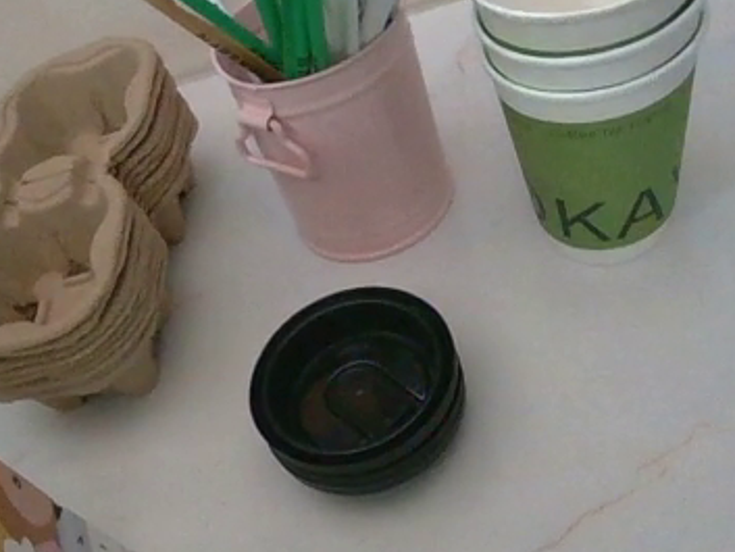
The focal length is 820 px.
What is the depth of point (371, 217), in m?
0.414
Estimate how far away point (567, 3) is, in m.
0.352
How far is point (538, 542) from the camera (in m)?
0.322
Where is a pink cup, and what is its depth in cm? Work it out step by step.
Position in the image: (346, 140)
Edges: (262, 166), (433, 118)
Apparent span = sqrt((433 - 262)^2 + (166 - 118)^2) = 178 px
Physical span: about 8.8 cm
Distance from the camera = focal length * physical span / apparent span = 820 * 8.8 / 178 = 40.5 cm
